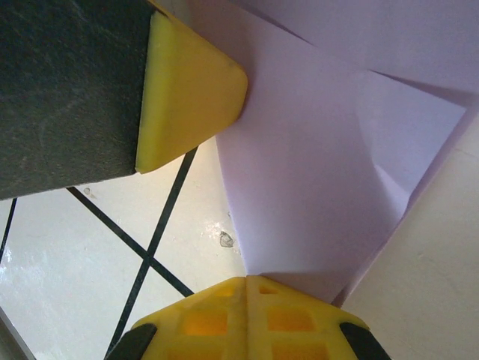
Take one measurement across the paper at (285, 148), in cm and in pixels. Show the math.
Real size ≈ 6.3 cm
Opposite edges: (241, 248), (327, 54)
Size in pixels = √((327 - 241)² + (248 - 54)²) = 212 px
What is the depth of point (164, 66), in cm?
6.0
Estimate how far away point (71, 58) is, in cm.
5.1
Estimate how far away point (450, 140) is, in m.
0.069
